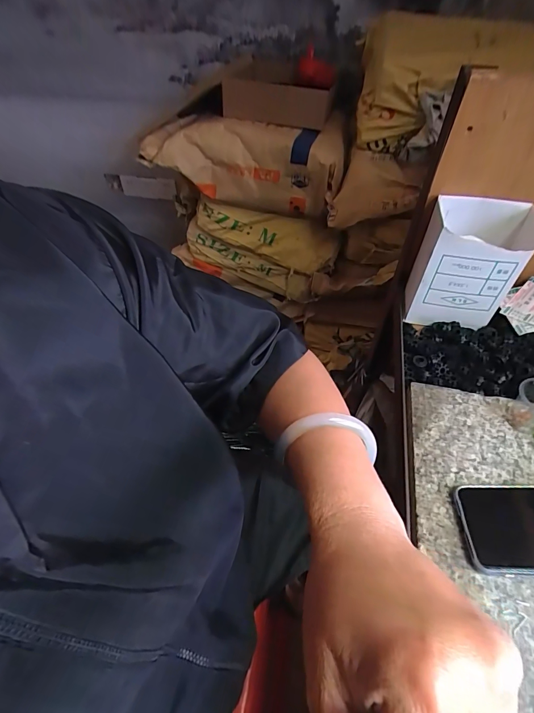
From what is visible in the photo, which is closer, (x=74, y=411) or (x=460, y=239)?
(x=74, y=411)

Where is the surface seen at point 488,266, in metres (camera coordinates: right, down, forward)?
(0.285, -0.116, 0.451)

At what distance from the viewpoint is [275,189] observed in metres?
0.95

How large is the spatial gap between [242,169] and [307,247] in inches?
11.09

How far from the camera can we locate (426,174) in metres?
0.81

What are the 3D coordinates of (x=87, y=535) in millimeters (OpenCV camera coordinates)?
(-95, 95, 186)

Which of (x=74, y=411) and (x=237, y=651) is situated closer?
(x=74, y=411)

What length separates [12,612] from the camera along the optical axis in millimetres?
163

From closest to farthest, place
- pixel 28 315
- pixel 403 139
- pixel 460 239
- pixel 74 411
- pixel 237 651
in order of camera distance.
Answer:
pixel 28 315 < pixel 74 411 < pixel 237 651 < pixel 460 239 < pixel 403 139

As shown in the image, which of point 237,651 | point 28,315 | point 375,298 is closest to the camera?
point 28,315

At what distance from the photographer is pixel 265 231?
1.06 meters

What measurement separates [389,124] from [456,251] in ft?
1.90

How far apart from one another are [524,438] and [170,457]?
382mm

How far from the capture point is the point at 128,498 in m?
0.21

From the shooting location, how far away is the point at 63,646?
18.4cm

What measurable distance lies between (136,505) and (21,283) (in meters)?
0.14

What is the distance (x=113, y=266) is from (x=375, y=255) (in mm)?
959

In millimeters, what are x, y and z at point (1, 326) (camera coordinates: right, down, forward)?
(-124, -14, 164)

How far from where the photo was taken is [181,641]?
11.88 inches

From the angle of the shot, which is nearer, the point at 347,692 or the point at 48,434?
the point at 347,692

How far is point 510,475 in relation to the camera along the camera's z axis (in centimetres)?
36.2

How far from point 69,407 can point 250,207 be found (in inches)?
37.43

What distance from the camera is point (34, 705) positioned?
172mm
